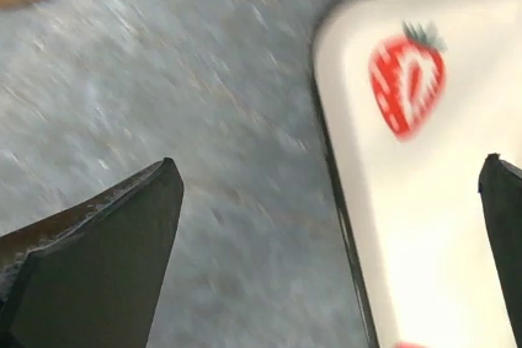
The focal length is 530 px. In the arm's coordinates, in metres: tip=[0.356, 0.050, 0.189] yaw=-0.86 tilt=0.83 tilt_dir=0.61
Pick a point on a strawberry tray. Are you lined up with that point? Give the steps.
Strawberry tray: pixel (448, 53)
Where the gripper would land if it went straight down: (302, 118)
Gap right in the picture ≈ 0.090 m
Gap up in the picture ≈ 0.041 m
Picture right, in the arm's axes = (cos(yaw), sin(yaw)) = (cos(-0.86), sin(-0.86)) = (0.652, -0.758)
Picture up, in the arm's axes = (-sin(yaw), cos(yaw)) = (0.758, 0.652)
Move = gap right * picture right + gap up * picture up = 0.090 * (0.652, -0.758) + 0.041 * (0.758, 0.652) = (0.090, -0.041) m
Goal = tip + move = (0.356, 0.050) + (0.090, -0.041) = (0.446, 0.009) m
Length of the move = sqrt(0.090^2 + (-0.041)^2) = 0.099 m
Lined up (within 0.02 m)? 0.099 >= 0.02, so no
